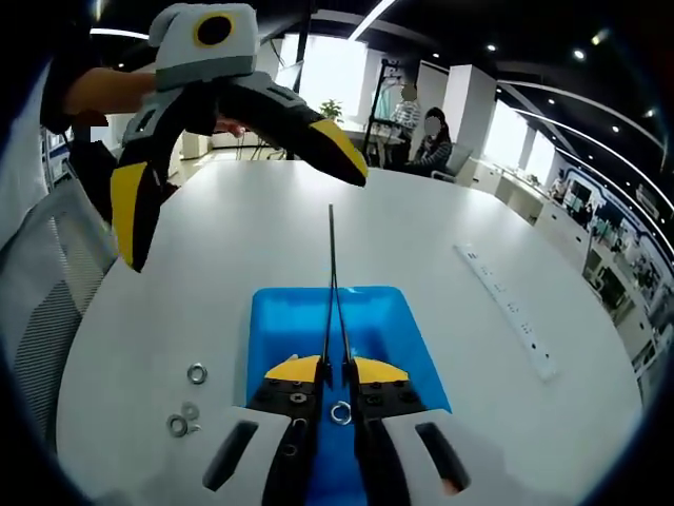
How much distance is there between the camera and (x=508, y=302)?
0.268 meters

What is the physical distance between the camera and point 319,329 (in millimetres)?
193

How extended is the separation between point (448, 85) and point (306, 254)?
4.697m

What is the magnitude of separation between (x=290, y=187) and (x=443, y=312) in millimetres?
394

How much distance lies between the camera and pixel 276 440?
4.4 centimetres

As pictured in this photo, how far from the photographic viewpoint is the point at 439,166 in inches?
71.01

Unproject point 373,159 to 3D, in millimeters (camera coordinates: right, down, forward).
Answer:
(373, -1046, 2196)

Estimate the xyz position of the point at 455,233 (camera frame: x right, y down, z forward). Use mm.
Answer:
(242, -50, 414)

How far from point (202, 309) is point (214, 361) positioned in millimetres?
61

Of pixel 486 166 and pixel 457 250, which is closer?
pixel 457 250

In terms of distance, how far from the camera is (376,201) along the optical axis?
0.465m

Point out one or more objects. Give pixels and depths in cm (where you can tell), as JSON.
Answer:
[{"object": "washer", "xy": [341, 413], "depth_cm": 14.0}, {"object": "tweezers", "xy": [334, 261]}, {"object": "container", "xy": [274, 317], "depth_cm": 17.3}]

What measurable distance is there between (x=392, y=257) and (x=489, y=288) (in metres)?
0.167

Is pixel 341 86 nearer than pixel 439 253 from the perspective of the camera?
No

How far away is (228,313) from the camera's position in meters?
0.197

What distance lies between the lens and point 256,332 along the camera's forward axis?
13.5 centimetres

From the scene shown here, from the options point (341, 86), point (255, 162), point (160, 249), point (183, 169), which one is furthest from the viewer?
point (341, 86)

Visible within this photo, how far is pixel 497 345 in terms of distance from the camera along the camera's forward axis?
0.669 feet
